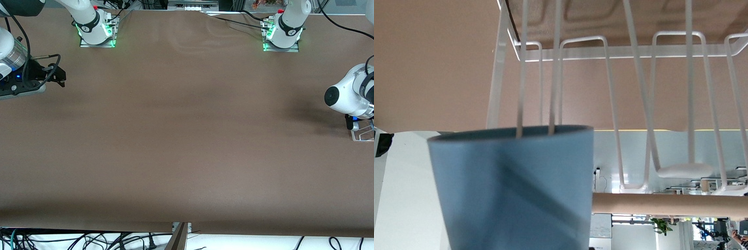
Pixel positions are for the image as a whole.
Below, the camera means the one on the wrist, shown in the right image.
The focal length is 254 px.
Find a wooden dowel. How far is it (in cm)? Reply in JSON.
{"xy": [670, 206], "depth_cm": 15.5}
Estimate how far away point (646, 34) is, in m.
0.242
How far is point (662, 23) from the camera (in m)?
0.227
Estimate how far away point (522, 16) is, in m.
0.221
